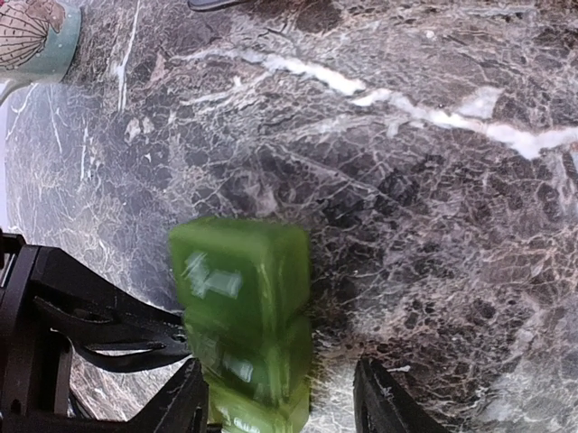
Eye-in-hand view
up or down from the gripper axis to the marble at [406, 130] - Up.
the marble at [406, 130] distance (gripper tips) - 85 mm.
